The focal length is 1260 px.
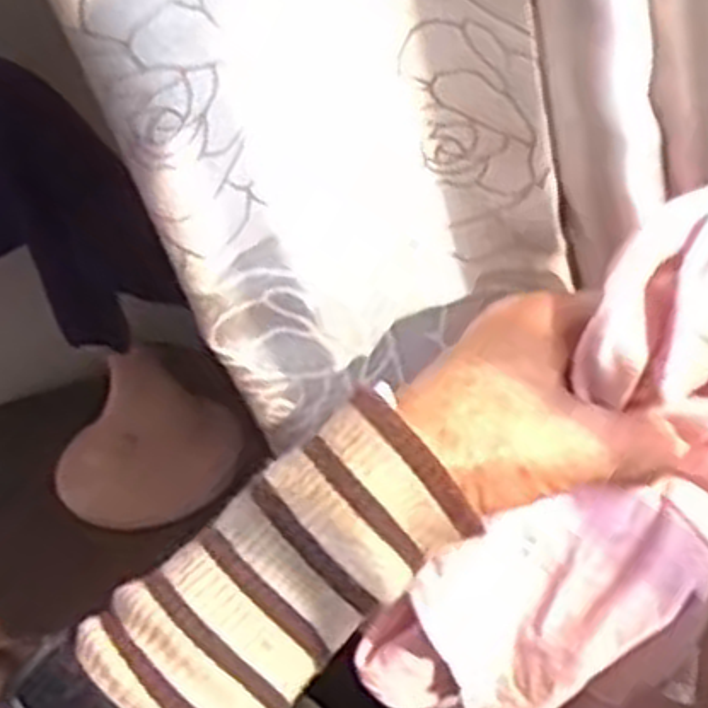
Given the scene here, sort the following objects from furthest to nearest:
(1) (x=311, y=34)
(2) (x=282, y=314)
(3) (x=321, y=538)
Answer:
(2) (x=282, y=314) → (1) (x=311, y=34) → (3) (x=321, y=538)

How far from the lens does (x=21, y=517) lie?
130.7cm

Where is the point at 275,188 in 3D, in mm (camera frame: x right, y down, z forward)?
(-27, -58, 455)

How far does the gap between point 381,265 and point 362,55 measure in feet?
0.298

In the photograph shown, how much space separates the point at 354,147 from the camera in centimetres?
46.7

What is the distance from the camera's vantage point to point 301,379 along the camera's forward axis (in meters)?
0.500

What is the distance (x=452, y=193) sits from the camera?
500 millimetres

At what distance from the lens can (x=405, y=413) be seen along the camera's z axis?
1.230 ft

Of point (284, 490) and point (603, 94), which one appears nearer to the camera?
point (284, 490)

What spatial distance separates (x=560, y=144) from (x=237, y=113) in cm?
12.3

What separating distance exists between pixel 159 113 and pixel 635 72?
166 mm

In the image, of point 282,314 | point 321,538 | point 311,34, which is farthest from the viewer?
point 282,314

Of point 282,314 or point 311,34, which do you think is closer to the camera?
point 311,34

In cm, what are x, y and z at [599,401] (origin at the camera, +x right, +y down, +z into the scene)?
(7.5, 1.5, 38.4)

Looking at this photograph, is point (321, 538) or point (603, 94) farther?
point (603, 94)

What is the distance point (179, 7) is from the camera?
1.278ft

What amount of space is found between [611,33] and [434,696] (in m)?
0.250

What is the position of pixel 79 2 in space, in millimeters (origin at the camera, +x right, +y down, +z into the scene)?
(-77, -99, 369)

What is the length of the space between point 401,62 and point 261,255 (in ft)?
0.277

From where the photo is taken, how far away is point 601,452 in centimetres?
37.3

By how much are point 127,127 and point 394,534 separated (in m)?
0.153

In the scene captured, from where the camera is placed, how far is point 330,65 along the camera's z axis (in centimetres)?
44.3

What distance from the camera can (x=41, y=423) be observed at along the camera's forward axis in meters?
1.326
